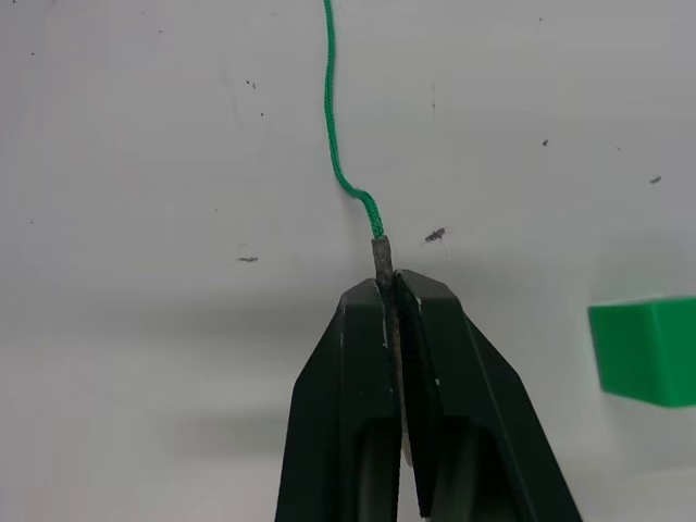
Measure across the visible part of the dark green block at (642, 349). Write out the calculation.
True size ≈ 2.9 cm
Edges: (642, 301), (642, 399)
Size in the image = 399 - 301 = 98 px
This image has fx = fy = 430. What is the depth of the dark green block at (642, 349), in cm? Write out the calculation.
Distance from the camera = focal length × true size / size in the image = 430 × 2.9 / 98 = 12.7 cm
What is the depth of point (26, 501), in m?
0.123
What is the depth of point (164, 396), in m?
0.129
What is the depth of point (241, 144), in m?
0.144
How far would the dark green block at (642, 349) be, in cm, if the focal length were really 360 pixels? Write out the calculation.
Distance from the camera = focal length × true size / size in the image = 360 × 2.9 / 98 = 10.7 cm
